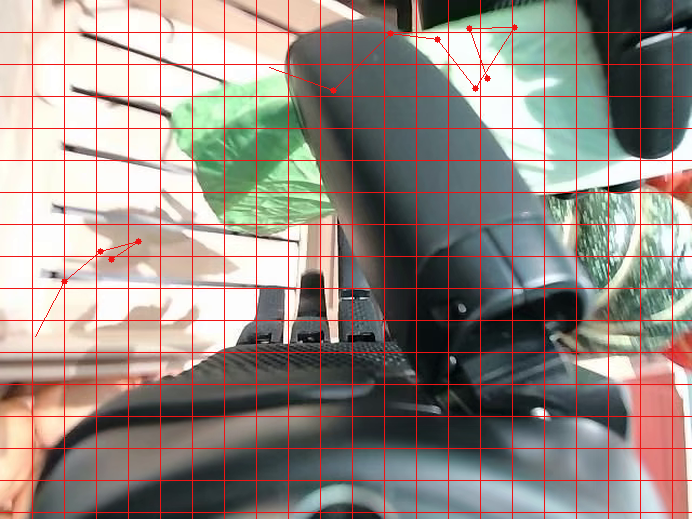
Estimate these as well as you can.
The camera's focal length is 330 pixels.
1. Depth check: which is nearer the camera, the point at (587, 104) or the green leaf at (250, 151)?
the point at (587, 104)
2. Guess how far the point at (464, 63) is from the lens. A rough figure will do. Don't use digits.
one hundred eighteen millimetres
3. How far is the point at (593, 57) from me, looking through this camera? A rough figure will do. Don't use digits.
one hundred nine millimetres
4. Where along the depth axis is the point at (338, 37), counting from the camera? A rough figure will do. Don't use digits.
seventy-eight millimetres
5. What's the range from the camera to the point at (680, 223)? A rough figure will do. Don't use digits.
two hundred forty millimetres
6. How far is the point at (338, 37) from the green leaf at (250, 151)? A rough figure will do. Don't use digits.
seventy-six millimetres
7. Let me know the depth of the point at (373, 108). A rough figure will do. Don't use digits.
sixty-seven millimetres
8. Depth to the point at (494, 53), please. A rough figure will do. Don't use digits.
one hundred seventeen millimetres
